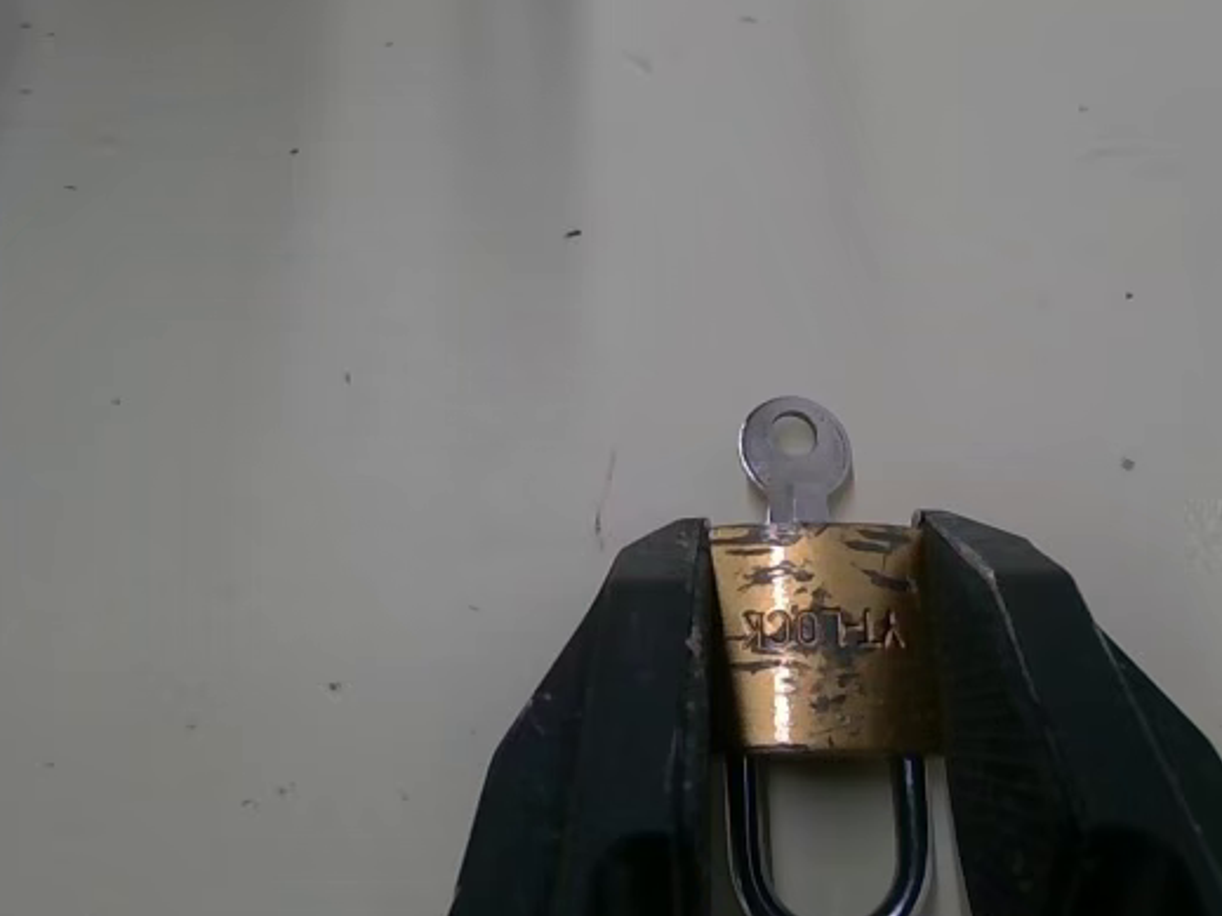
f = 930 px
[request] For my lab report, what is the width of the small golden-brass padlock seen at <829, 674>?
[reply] Close to 20 millimeters.
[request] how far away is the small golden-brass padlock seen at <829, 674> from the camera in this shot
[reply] 90 millimeters, roughly.
